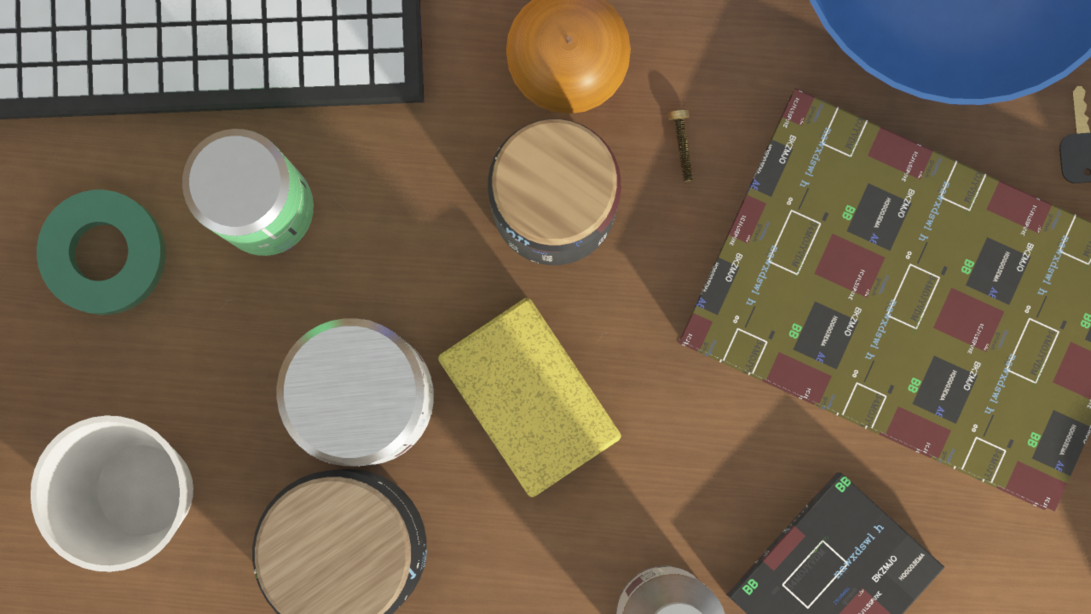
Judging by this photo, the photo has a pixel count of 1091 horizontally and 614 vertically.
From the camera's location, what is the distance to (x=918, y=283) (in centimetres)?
133.5

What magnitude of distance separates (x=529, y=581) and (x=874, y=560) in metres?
0.18

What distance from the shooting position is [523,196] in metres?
1.25

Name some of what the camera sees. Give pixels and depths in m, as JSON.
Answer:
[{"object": "jar", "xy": [339, 545], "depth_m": 1.243}]

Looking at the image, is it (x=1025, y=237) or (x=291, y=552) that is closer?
(x=291, y=552)

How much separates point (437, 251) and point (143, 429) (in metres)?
0.20

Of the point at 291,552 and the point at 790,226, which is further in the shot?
the point at 790,226

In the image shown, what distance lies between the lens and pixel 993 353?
4.374ft

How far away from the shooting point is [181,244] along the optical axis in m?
1.36

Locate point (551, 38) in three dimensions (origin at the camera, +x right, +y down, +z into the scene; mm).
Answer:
(3, -140, 1310)

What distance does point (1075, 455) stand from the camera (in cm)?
133.0

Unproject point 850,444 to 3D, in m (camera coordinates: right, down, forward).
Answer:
(0.165, 0.075, 1.358)

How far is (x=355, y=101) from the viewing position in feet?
4.45

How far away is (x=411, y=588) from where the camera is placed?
4.175ft

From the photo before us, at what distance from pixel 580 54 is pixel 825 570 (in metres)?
0.30

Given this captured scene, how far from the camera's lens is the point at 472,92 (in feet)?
4.49

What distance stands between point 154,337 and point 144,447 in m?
0.06
